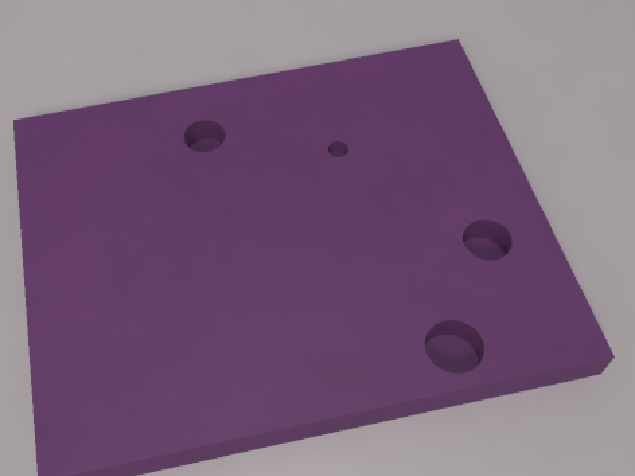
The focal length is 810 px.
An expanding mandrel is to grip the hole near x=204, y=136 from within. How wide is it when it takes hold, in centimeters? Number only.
1.6
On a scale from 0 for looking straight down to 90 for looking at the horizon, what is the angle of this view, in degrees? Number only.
34
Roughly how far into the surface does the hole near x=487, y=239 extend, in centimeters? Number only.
1.1
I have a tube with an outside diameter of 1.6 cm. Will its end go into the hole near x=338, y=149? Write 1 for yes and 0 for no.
0
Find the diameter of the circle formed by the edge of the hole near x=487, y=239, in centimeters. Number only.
1.6
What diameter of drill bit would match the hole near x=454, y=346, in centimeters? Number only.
1.8
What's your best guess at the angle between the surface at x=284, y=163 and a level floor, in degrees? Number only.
0
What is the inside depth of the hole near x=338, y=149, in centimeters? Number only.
0.5
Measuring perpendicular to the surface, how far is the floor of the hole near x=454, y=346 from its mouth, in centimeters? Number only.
1.0
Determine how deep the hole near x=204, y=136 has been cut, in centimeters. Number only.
1.1
